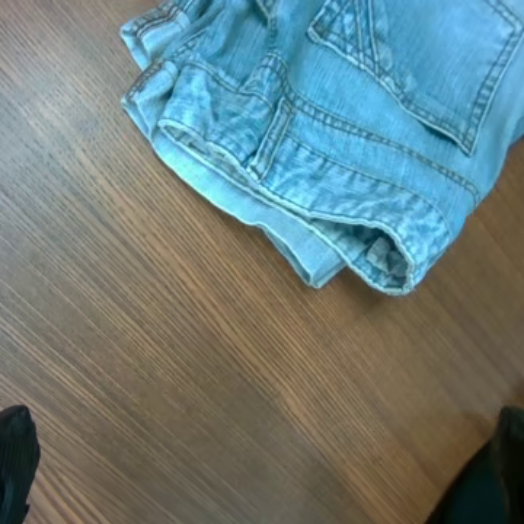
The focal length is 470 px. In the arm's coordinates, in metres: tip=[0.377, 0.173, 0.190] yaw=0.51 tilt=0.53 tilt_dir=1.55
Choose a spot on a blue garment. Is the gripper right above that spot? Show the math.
Blue garment: pixel (336, 111)
Where the gripper would land: (172, 316)
Offset right in the image ≈ 0.094 m
Offset up in the image ≈ 0.126 m
Image right, in the arm's axes = (cos(yaw), sin(yaw)) = (cos(0.51), sin(0.51)) = (0.873, 0.488)
Image up, in the arm's axes = (-sin(yaw), cos(yaw)) = (-0.488, 0.873)
Move = offset right × image right + offset up × image up = 0.094 × (0.873, 0.488) + 0.126 × (-0.488, 0.873) = (0.021, 0.156) m
New position = tip + move = (0.377, 0.173) + (0.021, 0.156) = (0.398, 0.329) m
Distance to move = √(0.021² + 0.156²) = 0.157 m
Lined up (within 0.02 m)? 0.157 ≥ 0.02, so no
